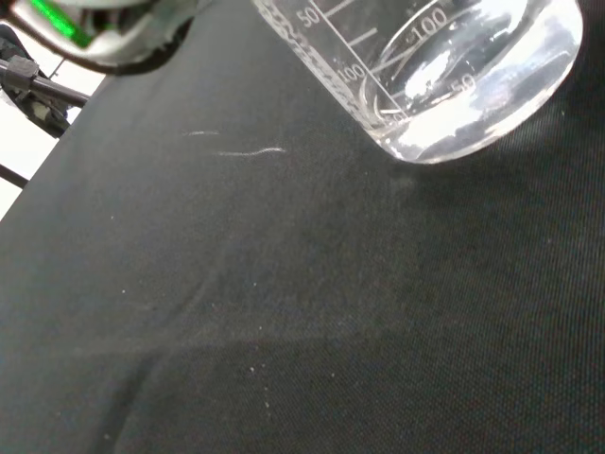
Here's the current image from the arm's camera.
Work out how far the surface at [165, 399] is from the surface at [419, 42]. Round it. 5 inches
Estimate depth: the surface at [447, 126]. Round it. 6 inches
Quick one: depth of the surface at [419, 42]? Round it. 6 inches
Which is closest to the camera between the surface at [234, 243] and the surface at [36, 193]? the surface at [234, 243]
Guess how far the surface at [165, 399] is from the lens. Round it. 7 inches
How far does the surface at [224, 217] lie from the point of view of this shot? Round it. 9 inches
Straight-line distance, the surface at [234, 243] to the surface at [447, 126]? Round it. 4 inches
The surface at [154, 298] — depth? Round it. 9 inches
